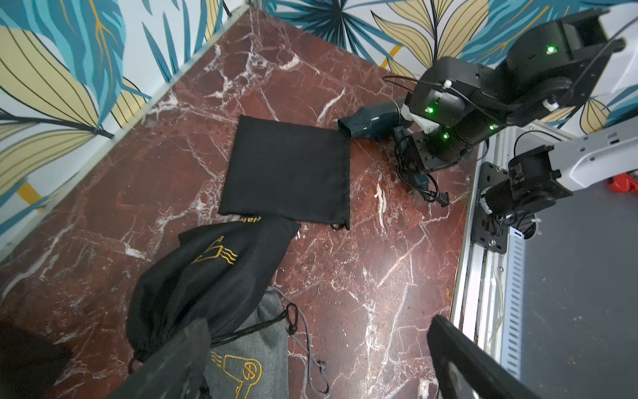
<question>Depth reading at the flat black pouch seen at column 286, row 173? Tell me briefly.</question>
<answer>It's roughly 46.2 centimeters from the lens.</answer>
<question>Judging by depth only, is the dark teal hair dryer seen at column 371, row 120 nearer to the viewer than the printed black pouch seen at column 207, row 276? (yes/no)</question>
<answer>no</answer>
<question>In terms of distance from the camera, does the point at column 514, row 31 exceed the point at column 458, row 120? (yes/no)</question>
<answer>yes</answer>
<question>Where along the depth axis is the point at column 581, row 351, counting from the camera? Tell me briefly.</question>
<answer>That's 41.2 centimeters.</answer>
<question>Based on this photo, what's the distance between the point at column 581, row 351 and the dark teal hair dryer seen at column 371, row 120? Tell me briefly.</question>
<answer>They're about 56.2 centimeters apart.</answer>
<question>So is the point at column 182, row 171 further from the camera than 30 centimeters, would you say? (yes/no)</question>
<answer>yes</answer>
